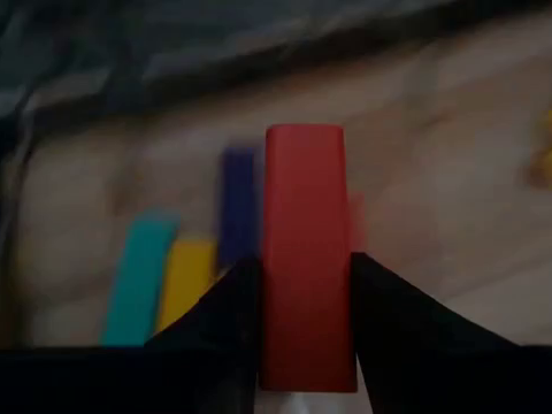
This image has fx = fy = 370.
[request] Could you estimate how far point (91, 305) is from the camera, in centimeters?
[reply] 21.4 cm
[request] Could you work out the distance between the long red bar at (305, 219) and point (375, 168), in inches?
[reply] 6.4 in
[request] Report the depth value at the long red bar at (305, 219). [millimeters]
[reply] 103 mm
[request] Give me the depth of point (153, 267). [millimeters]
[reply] 204 mm
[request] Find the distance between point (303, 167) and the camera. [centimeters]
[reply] 10.9 cm
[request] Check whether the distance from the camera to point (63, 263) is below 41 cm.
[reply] yes
